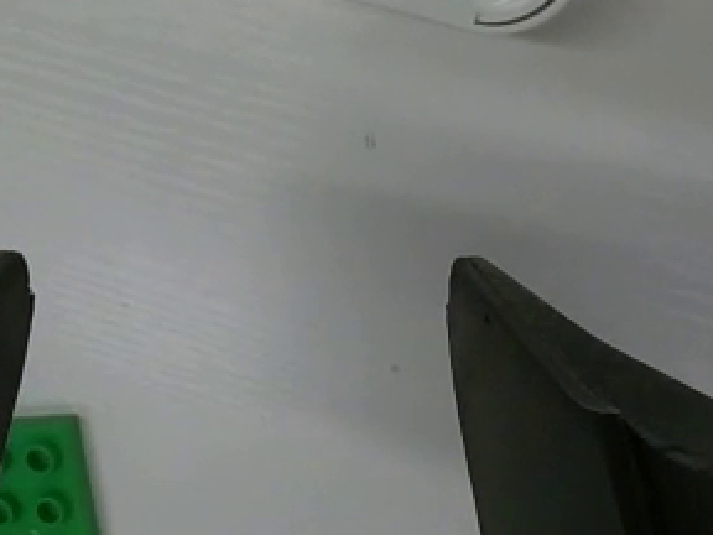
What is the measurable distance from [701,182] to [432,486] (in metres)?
0.109

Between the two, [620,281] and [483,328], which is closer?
[483,328]

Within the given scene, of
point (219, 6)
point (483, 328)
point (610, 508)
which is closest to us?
point (610, 508)

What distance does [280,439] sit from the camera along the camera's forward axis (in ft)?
0.919

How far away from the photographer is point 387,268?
10.31 inches

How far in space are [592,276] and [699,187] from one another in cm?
3.4

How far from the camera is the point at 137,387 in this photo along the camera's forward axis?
281mm

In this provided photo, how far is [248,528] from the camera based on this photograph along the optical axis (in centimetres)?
28.9

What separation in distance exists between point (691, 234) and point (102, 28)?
16.1 centimetres

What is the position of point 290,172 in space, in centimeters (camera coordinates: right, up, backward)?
(-1.8, 2.6, -25.7)

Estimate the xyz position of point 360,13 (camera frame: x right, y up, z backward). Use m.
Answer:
(0.001, 0.065, -0.243)

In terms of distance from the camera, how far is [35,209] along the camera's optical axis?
268 millimetres

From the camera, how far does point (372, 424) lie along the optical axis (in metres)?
0.276

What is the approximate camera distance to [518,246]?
0.841 feet

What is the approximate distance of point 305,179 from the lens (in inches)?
10.13

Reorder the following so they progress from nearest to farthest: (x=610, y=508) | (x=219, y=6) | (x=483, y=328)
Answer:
(x=610, y=508)
(x=483, y=328)
(x=219, y=6)

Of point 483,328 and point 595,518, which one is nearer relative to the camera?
point 595,518

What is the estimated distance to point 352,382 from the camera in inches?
10.73

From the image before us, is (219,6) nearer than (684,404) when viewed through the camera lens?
No

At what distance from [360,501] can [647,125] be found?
12.9cm

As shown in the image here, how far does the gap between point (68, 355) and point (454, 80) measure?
0.135 meters

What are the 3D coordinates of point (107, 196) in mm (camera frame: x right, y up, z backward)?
(-69, 20, -265)

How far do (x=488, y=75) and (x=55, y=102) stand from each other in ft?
0.383
